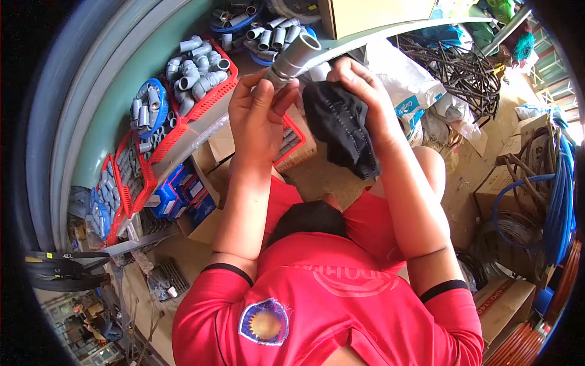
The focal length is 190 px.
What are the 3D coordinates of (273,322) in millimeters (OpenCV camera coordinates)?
(-32, 150, 169)

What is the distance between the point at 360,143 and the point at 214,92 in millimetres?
399

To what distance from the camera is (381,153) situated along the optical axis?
0.242m

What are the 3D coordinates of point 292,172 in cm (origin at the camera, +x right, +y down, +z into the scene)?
(-5.7, -9.3, 110.0)

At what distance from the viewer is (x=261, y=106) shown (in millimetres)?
207

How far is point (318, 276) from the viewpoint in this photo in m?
0.263

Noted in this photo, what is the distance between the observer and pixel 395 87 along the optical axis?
0.573 metres

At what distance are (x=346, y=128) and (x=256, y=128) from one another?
0.361ft

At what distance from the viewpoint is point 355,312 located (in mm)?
191

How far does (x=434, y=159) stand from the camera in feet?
1.030

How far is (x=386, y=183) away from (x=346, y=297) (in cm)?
17.9

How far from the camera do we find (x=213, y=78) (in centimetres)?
34.2

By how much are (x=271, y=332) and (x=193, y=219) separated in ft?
3.229

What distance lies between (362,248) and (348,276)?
12.5 centimetres

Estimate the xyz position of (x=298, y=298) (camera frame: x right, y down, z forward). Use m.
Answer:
(-0.006, 0.136, 0.204)

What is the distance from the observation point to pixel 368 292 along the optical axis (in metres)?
0.228

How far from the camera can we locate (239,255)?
13.17 inches
